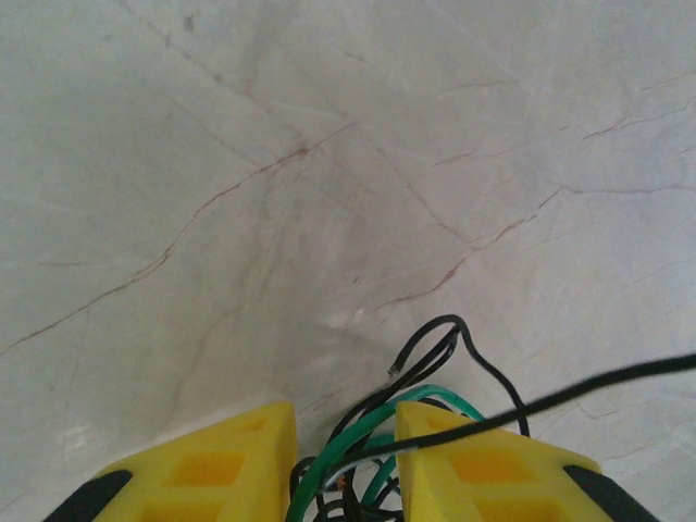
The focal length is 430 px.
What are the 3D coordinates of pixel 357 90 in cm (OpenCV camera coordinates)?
(0.3, -3.8, 9.4)

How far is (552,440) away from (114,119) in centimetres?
17.4

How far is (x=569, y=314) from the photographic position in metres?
0.144

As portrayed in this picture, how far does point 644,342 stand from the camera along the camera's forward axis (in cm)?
16.8

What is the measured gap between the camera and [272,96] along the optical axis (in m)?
0.087

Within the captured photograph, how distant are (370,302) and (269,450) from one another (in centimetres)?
5.0

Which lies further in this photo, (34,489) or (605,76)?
(605,76)

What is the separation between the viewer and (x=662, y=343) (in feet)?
0.572

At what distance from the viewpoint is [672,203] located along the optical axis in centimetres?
15.2

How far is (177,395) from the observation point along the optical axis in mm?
95

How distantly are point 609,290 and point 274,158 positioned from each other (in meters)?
0.129

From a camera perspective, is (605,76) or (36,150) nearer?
(36,150)

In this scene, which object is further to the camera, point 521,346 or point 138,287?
point 521,346

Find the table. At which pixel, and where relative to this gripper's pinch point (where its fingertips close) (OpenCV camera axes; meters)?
[272,196], offset (-0.016, -0.049, -0.001)

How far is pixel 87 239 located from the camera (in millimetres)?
80

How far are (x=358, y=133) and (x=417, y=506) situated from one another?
0.246 feet

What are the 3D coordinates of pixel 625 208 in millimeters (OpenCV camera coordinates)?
(95, -18, 142)

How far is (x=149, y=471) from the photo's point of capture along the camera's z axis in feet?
0.207
